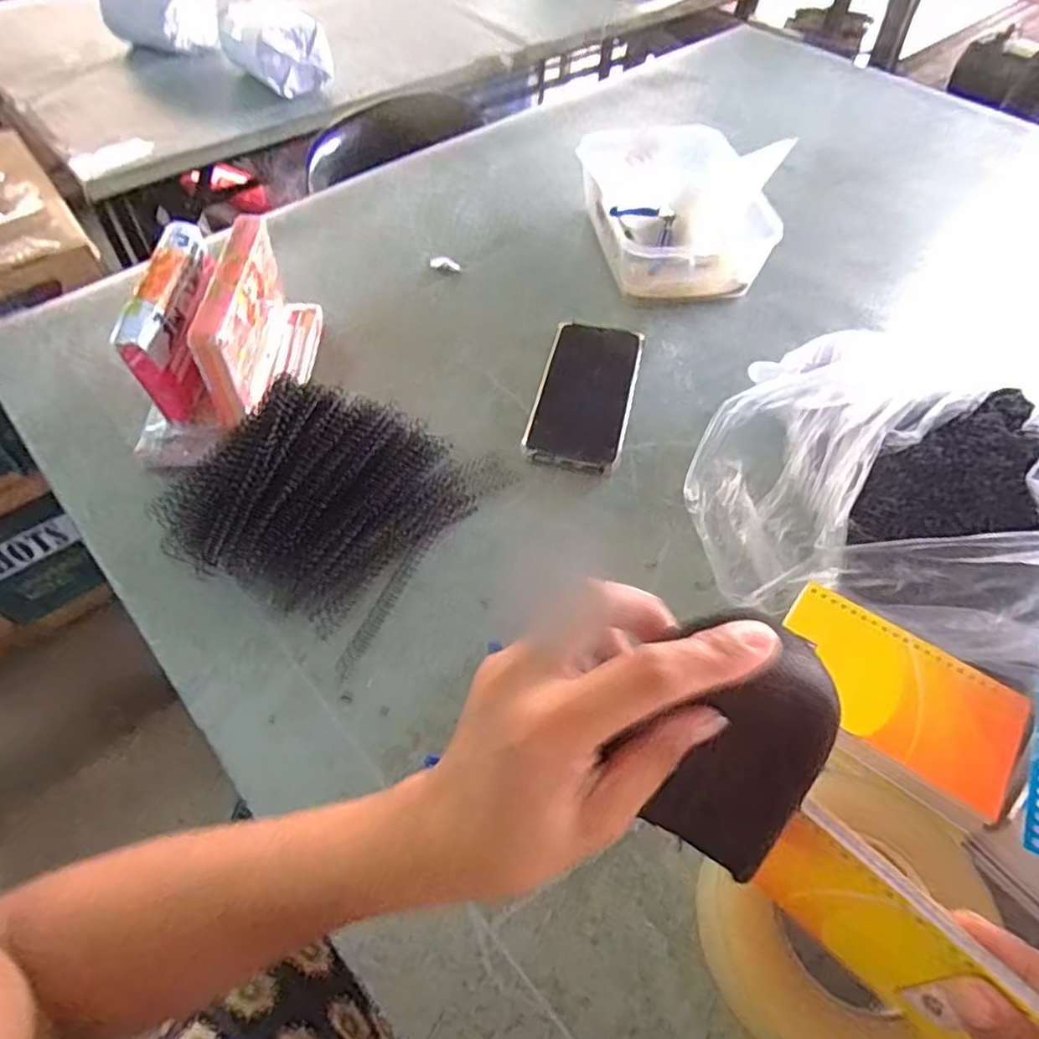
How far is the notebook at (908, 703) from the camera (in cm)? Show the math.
Edges: (784, 619), (1015, 769)
Real size parallel to the image plane ≈ 15.5 cm
Size in the image = sqrt((1015 - 784)^2 + (769 - 619)^2) = 275 px
Focal length ≈ 660 px
Distance = focal length * real size / size in the image = 660 * 15.5 / 275 = 37.2 cm
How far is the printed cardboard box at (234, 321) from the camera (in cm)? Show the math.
Edges: (265, 223), (217, 420)
Real size parallel to the image plane ≈ 16.2 cm
Size in the image = sqrt((265 - 217)^2 + (420 - 223)^2) = 203 px
Distance = focal length * real size / size in the image = 660 * 16.2 / 203 = 52.7 cm
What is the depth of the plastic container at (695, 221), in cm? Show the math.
Edges: (576, 149), (793, 149)
Real size parallel to the image plane ≈ 23.0 cm
Size in the image = 793 - 576 = 217 px
Distance = focal length * real size / size in the image = 660 * 23.0 / 217 = 70.0 cm
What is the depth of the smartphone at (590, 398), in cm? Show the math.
Edges: (605, 326), (567, 468)
Real size parallel to the image plane ≈ 12.8 cm
Size in the image = sqrt((605 - 567)^2 + (468 - 326)^2) = 147 px
Distance = focal length * real size / size in the image = 660 * 12.8 / 147 = 57.5 cm
